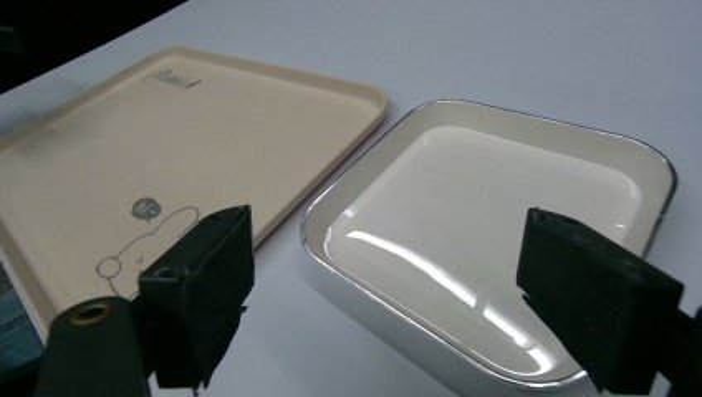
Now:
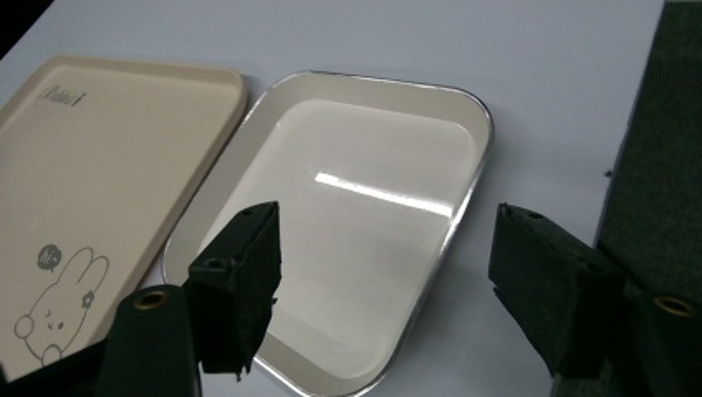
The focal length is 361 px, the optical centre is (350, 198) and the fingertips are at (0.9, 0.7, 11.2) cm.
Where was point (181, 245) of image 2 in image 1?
[318, 219]
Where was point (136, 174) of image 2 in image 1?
[255, 154]
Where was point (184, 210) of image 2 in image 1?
[311, 193]
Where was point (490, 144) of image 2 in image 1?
[667, 204]
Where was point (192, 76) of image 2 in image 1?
[325, 87]
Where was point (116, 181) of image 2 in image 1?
[231, 156]
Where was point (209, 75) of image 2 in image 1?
[345, 88]
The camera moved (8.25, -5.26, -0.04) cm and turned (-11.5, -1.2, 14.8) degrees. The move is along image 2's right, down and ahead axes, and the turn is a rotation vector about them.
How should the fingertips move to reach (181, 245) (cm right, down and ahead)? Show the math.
Same point in image 1: (318, 219)
Lens distortion: small
Without the rotation = (318, 219) rotated by (11.5, 1.2, -14.8) degrees = (322, 154)
Shift in x = 322 - 181 = 141 px
Pixels from centre = 322 - 350 = -28 px
Depth = (focal length * move right - pixels from centre * move ahead) / shift = (361 * 8.25 - (-28) * (-0.04)) / 141 = (2978.25 - 1.12) / 141 = 2977.13 / 141 = 21.1 cm
Right of the camera = (x - centre x) * depth / focal length = (181 - 350) * 21.1 / 361 = -9.9 cm
Down from the camera = (y - centre y) * depth / focal length = (245 - 198) * 21.1 / 361 = 2.7 cm
Offset = (right, down, depth) - fingertips = (-9.9, 2.7, 21.1) - (0.9, 0.7, 11.2) = (-10.8, 2.0, 9.9) cm
Between the fingers? no
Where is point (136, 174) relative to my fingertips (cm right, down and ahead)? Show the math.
Same point in image 1: (255, 154)
Lens distortion: small
Without the rotation = (255, 154) rotated by (11.5, 1.2, -14.8) degrees = (242, 105)
Shift in x = 242 - 136 = 106 px
Pixels from centre = 242 - 350 = -108 px
Depth = (focal length * move right - pixels from centre * move ahead) / shift = (361 * 8.25 - (-108) * (-0.04)) / 106 = (2978.25 - 4.32) / 106 = 2973.93 / 106 = 28.1 cm
Right of the camera = (x - centre x) * depth / focal length = (136 - 350) * 28.1 / 361 = -16.7 cm
Down from the camera = (y - centre y) * depth / focal length = (174 - 198) * 28.1 / 361 = -1.9 cm
Offset = (right, down, depth) - fingertips = (-16.7, -1.9, 28.1) - (0.9, 0.7, 11.2) = (-17.6, -2.6, 16.9) cm
Between the fingers? no
